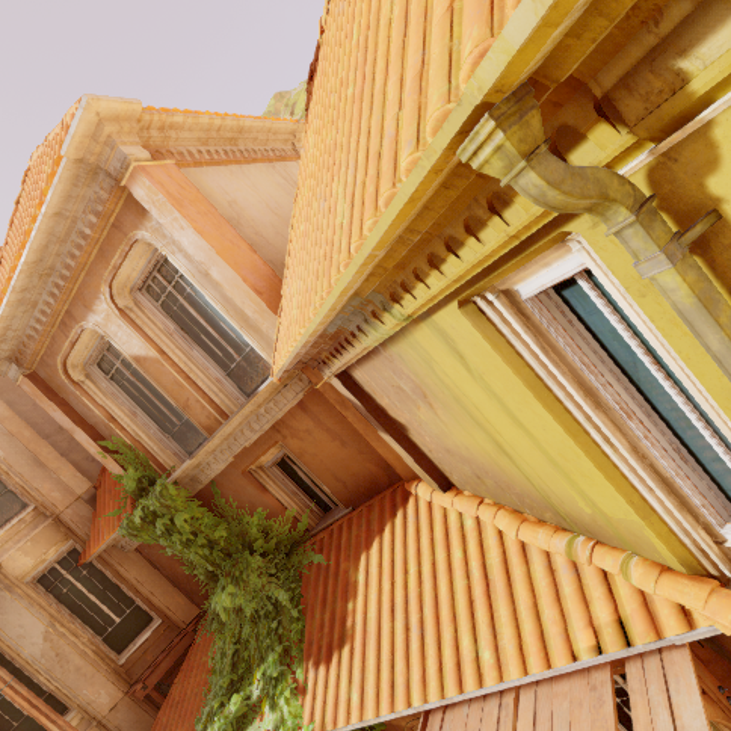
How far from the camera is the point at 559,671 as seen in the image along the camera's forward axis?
4232 mm

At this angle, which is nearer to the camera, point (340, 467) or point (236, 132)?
point (340, 467)

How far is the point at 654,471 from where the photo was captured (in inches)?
143

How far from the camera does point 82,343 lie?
9004mm

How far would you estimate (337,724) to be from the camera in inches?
234

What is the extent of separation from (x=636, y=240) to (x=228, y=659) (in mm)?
9463

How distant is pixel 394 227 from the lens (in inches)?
95.3

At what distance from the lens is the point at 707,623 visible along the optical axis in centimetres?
354

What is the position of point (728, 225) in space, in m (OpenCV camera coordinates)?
(1.30, -0.49, 1.71)

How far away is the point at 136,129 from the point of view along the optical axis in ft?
23.1

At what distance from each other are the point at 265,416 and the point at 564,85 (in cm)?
693

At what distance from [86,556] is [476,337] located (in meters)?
10.9

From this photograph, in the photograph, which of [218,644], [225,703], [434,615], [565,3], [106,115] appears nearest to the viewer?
[565,3]

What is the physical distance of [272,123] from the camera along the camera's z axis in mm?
10177

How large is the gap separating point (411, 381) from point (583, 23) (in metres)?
3.92

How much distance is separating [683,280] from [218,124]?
28.5 feet

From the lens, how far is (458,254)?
2.90 m

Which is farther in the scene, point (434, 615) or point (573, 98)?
point (434, 615)

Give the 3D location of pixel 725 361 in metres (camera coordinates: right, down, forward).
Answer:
(1.39, -0.01, 1.82)

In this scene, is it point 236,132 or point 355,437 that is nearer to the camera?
point 355,437

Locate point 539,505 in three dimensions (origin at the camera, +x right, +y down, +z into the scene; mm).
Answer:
(1861, 1493, 4977)

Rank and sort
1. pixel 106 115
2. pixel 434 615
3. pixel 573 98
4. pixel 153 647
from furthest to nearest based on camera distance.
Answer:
pixel 153 647 → pixel 106 115 → pixel 434 615 → pixel 573 98

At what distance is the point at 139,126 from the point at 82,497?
812cm
